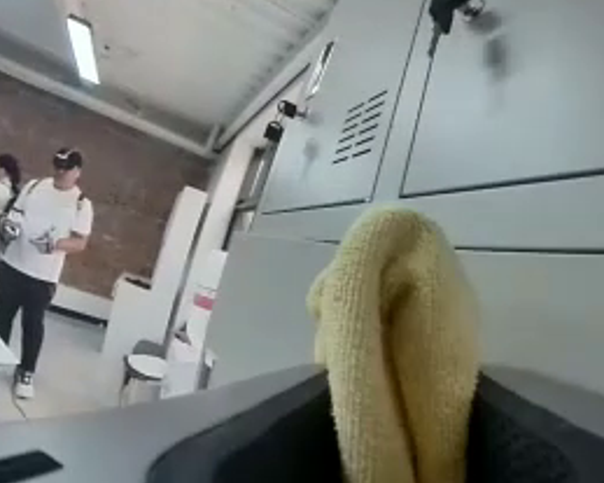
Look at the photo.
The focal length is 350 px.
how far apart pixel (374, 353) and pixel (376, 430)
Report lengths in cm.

Roughly 1.7 centimetres.

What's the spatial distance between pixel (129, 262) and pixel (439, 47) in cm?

They're about 529.8 centimetres apart.

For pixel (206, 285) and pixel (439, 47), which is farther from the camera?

I think pixel (206, 285).

